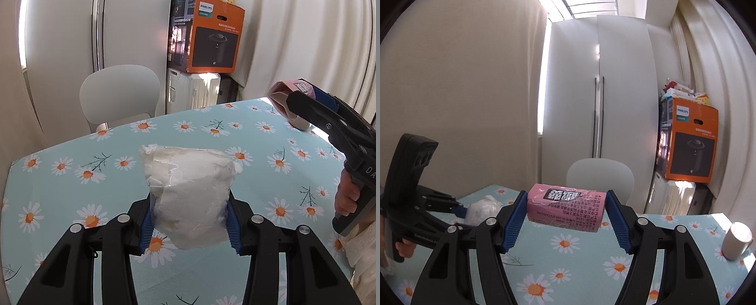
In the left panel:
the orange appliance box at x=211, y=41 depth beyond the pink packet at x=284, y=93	77 cm
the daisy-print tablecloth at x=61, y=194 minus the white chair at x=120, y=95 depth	-47 cm
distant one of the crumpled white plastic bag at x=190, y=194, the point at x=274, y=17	the point at x=274, y=17
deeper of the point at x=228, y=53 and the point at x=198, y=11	the point at x=228, y=53
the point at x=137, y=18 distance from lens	76 cm
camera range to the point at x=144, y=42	90 cm
